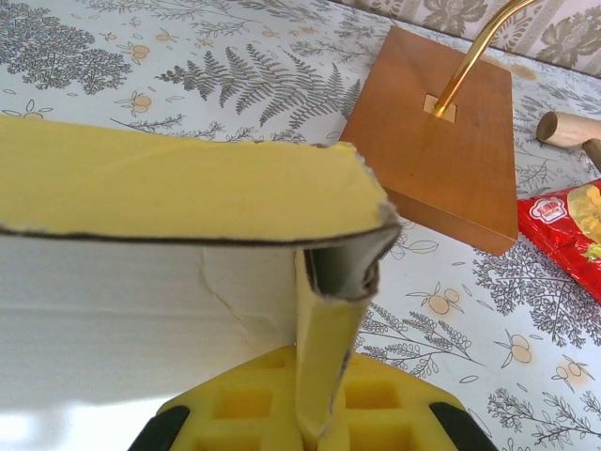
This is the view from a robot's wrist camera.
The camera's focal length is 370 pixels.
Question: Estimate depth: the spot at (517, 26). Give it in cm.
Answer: roughly 40.2 cm

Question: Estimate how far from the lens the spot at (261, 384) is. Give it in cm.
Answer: roughly 7.1 cm

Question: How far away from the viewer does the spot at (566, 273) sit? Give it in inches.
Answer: roughly 9.0 in

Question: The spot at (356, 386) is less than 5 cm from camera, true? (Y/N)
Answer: N

